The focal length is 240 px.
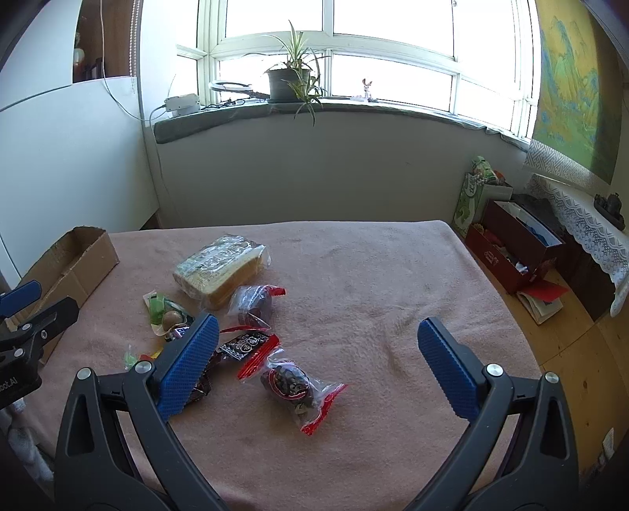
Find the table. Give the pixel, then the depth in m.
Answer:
(393,283), 0.298 m

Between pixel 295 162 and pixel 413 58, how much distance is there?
119.0 centimetres

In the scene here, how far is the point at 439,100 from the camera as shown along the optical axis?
125.6 cm

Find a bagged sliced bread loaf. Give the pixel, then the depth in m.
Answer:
(220, 269), 0.263 m

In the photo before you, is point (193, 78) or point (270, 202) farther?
point (193, 78)

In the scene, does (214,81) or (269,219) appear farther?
(214,81)

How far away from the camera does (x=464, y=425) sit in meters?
0.14

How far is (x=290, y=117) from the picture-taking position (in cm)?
64.8

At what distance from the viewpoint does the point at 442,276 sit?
0.30 meters

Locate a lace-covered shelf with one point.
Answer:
(582, 220)

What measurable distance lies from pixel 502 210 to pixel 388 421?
2.664 ft

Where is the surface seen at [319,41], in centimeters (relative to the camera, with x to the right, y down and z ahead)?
(2.0, -117.6, 100.3)

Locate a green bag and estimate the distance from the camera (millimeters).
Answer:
(470,197), 768 millimeters

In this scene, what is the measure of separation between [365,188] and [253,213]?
38.7cm

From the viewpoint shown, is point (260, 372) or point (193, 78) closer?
point (260, 372)

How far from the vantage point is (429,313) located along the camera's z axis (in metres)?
0.25

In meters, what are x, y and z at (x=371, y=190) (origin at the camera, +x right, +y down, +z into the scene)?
(0.191, -0.200, 0.799)

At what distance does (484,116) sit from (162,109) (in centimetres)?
197.4

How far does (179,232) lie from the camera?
0.40 metres

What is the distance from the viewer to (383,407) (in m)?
0.17

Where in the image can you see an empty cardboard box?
(75, 261)

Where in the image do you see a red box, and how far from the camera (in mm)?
[515,248], 599 mm

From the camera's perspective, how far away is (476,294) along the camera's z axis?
0.26m
